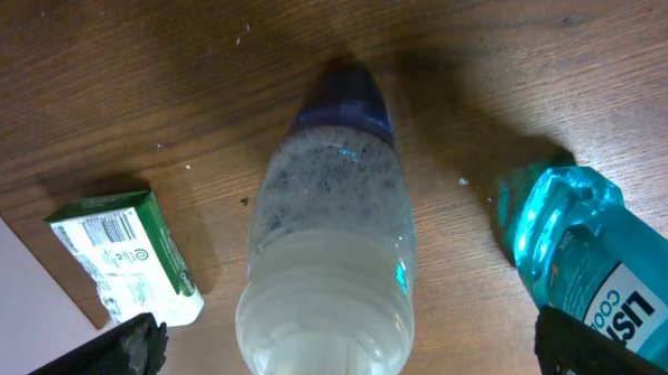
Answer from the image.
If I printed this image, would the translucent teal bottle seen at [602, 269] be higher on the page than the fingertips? yes
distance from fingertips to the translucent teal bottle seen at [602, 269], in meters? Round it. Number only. 0.11
